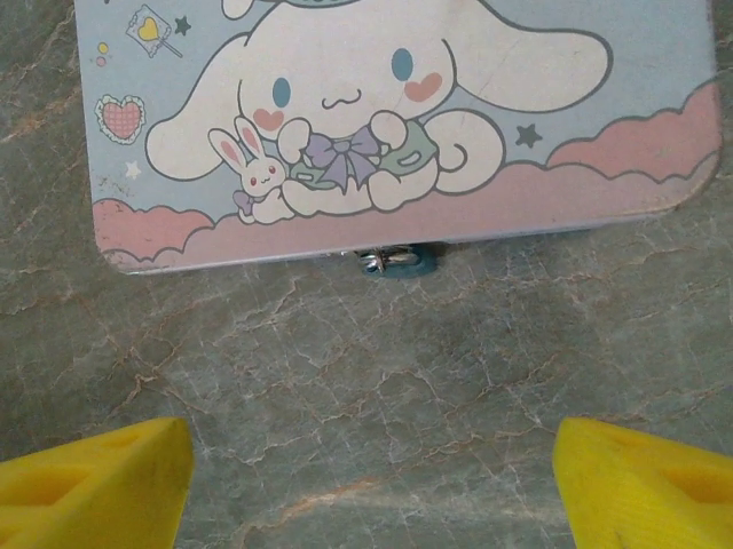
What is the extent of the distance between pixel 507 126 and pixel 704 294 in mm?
109

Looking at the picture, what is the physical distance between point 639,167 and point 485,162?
3.4 centimetres

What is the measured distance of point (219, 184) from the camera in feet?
0.430

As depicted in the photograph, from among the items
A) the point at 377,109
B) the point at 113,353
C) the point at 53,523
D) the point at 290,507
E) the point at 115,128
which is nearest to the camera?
the point at 53,523

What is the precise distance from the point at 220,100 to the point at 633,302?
15.8 cm

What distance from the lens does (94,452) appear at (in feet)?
0.244

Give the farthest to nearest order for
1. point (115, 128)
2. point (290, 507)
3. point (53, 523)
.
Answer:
point (290, 507), point (115, 128), point (53, 523)

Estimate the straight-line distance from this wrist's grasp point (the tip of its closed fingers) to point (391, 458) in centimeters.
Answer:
11.2

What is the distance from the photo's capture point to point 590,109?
0.332 ft

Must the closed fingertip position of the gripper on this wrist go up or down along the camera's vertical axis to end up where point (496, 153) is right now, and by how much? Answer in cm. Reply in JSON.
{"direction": "up", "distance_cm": 6.3}

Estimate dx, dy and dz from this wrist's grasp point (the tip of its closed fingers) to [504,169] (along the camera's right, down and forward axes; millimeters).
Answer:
(32, -59, 14)

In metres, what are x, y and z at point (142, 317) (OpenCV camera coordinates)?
(-0.120, 0.025, 0.234)

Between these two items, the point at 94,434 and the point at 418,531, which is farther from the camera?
the point at 94,434

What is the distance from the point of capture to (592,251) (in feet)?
0.554

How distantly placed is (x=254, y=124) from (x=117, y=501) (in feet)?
0.320

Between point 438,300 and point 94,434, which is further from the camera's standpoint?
point 94,434

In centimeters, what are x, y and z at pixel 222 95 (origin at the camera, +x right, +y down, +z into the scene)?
(-4.3, -5.1, 13.0)

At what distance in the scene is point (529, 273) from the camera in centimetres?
17.6

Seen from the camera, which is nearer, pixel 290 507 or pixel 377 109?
pixel 377 109

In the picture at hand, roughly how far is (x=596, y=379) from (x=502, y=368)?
35 mm

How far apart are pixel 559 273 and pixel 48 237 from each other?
0.270m

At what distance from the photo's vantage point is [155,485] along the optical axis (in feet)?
0.261

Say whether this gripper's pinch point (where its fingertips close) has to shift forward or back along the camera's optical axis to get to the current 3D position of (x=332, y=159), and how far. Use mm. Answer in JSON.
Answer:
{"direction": "forward", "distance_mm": 27}

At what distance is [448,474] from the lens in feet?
0.613

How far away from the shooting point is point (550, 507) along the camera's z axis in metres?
0.175

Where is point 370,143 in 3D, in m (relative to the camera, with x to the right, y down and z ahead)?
(0.000, -0.033, 0.117)

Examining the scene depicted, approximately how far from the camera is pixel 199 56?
0.433 feet
